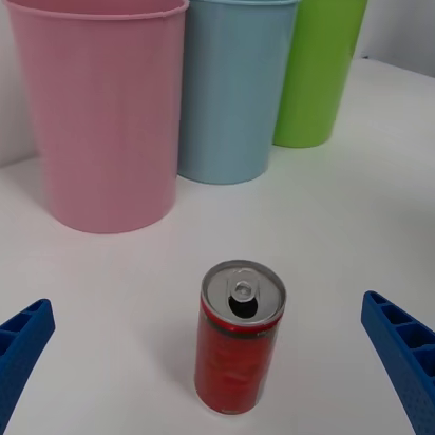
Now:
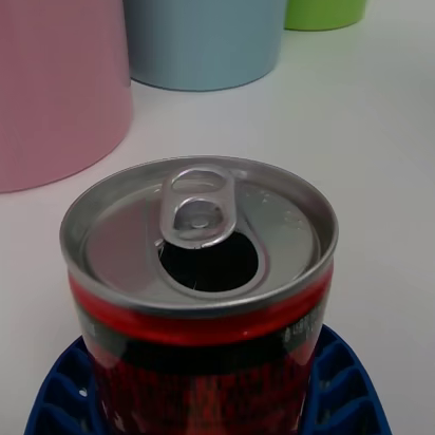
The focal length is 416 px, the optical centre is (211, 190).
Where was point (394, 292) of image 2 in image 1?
[305, 299]
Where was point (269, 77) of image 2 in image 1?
[261, 178]
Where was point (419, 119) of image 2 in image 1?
[346, 211]
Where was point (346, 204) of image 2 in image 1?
[291, 255]
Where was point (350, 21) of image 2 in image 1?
[319, 141]
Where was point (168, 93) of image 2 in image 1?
[198, 183]
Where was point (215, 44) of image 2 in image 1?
[228, 159]
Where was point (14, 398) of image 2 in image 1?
[122, 325]
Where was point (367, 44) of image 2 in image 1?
[328, 159]
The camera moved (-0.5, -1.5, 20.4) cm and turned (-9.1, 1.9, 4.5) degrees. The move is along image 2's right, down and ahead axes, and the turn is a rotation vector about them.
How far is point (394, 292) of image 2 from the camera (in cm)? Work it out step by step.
Same point in image 1: (305, 299)
Lens distortion: small
Without the rotation = (305, 299) rotated by (9.1, -1.9, -4.5) degrees = (294, 223)
Parallax in x = 294 - 394 = -100 px
Pixels from centre = 294 - 211 = 83 px
Depth = (focal length × move right - pixels from centre × move ahead) / parallax = (416 × (-0.5) - 83 × 20.4) / (-100) = (-208 - 1693.2) / (-100) = -1901.2 / (-100) = 19.0 cm
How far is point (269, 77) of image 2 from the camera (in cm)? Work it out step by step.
Same point in image 1: (261, 178)
Lens distortion: small
Without the rotation = (261, 178) rotated by (9.1, -1.9, -4.5) degrees = (244, 108)
Parallax in y = 108 - 77 = 31 px
Pixels from centre = 108 - 190 = -82 px
Depth = (focal length × move down - pixels from centre × move ahead) / parallax = (416 × (-1.5) - (-82) × 20.4) / 31 = (-624 - (-1672.8)) / 31 = 1048.8 / 31 = 33.8 cm
